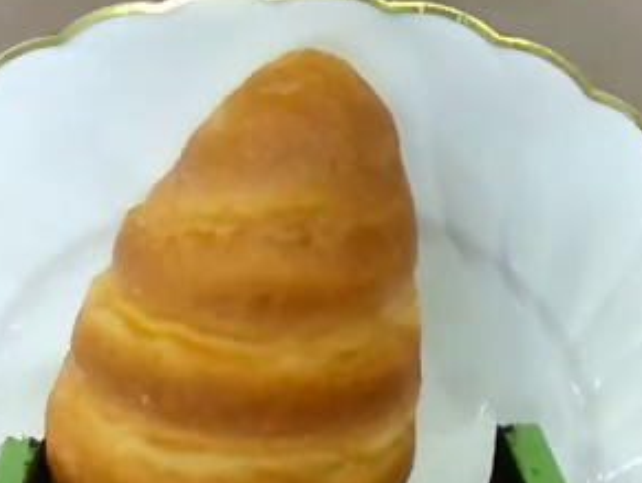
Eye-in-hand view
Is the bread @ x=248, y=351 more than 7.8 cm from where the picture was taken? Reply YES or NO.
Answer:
YES
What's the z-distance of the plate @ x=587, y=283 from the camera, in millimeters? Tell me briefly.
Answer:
The plate @ x=587, y=283 has a depth from the camera of 149 mm.
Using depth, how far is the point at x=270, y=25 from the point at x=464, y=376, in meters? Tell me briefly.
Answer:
Measured in 3D, the distance from the point at x=270, y=25 to the point at x=464, y=376 is 0.079 m.
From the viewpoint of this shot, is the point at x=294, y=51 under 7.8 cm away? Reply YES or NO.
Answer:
NO
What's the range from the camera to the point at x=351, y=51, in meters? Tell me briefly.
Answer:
The range from the camera to the point at x=351, y=51 is 0.133 m.
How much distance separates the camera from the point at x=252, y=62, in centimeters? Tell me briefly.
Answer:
The point at x=252, y=62 is at a depth of 13.4 cm.
